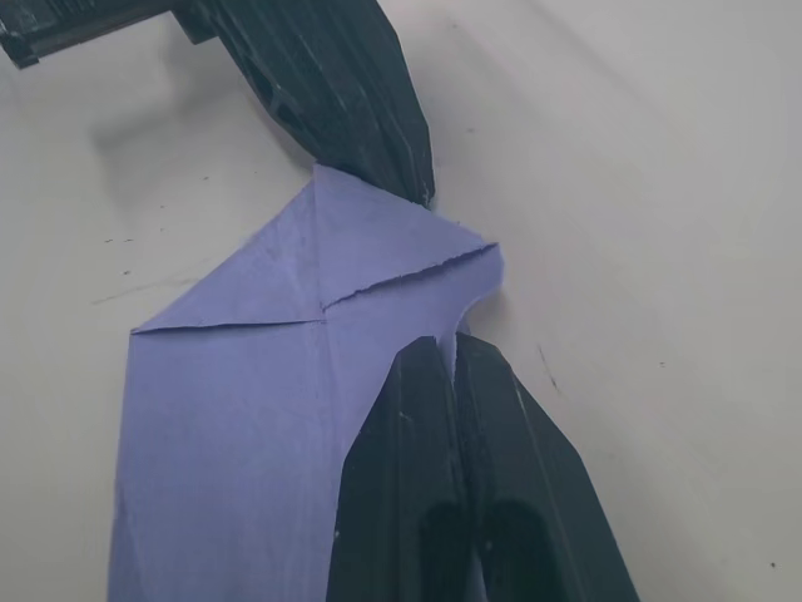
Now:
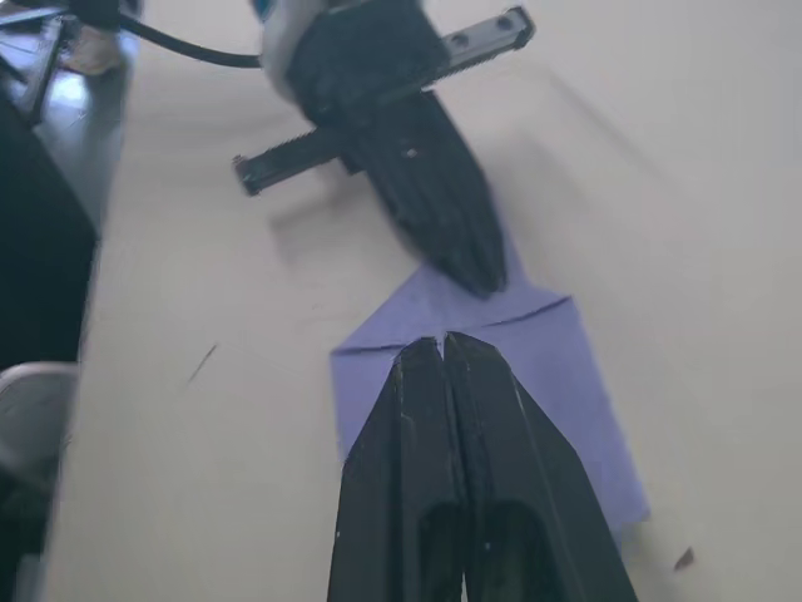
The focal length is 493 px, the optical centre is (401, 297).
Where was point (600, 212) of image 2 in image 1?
[518, 148]
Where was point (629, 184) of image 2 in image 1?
[555, 114]
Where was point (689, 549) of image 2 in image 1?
out of view
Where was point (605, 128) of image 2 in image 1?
[525, 42]
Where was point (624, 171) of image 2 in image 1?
[548, 96]
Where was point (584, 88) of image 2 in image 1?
out of view
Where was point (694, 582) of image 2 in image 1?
out of view
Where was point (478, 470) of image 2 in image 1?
on the gripper
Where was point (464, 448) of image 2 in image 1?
on the gripper
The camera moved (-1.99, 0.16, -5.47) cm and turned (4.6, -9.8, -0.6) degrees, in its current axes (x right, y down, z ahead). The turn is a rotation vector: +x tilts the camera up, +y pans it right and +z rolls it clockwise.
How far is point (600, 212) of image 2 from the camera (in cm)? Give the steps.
In image 1: (518, 148)
Lens distortion: small
With the camera's turn undone = (518, 148) rotated by (-4.6, 9.8, 0.6) degrees = (610, 185)
Parallax in y = 185 − 212 = -27 px
Pixels from centre = 185 − 297 = -112 px
Depth = (focal length × move down − pixels from centre × move ahead) ÷ parallax = (493 × 0.16 − (-112) × (-5.47)) ÷ (-27) = (78.88 − 612.64) ÷ (-27) = -533.76 ÷ (-27) = 19.8 cm
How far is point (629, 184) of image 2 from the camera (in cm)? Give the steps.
In image 1: (555, 114)
Lens distortion: small
With the camera's turn undone = (555, 114) rotated by (-4.6, 9.8, 0.6) degrees = (650, 149)
Parallax in y = 149 − 184 = -35 px
Pixels from centre = 149 − 297 = -148 px
Depth = (focal length × move down − pixels from centre × move ahead) ÷ parallax = (493 × 0.16 − (-148) × (-5.47)) ÷ (-35) = (78.88 − 809.56) ÷ (-35) = -730.68 ÷ (-35) = 20.9 cm
